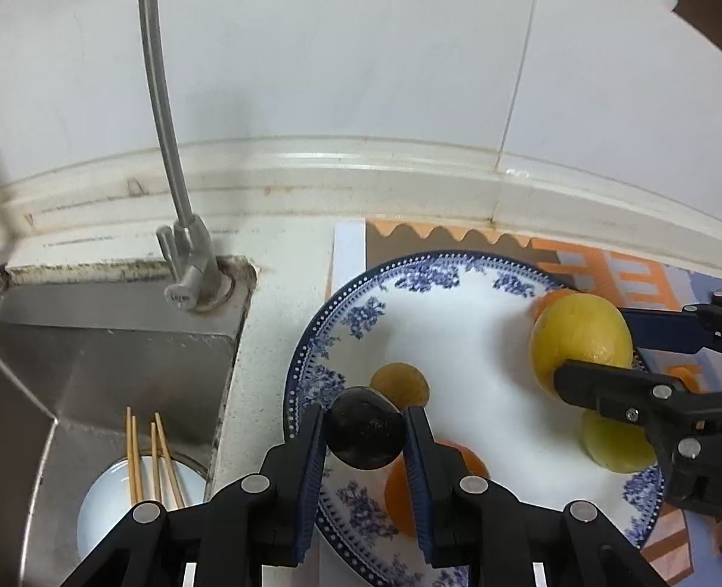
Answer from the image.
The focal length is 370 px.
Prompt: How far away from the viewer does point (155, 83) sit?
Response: 5.4 inches

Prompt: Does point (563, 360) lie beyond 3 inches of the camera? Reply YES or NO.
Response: YES

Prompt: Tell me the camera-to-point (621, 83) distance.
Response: 8.1 inches

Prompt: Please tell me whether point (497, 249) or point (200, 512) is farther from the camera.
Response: point (497, 249)

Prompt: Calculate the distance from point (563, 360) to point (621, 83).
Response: 9.9 inches

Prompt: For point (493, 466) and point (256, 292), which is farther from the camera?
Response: point (256, 292)

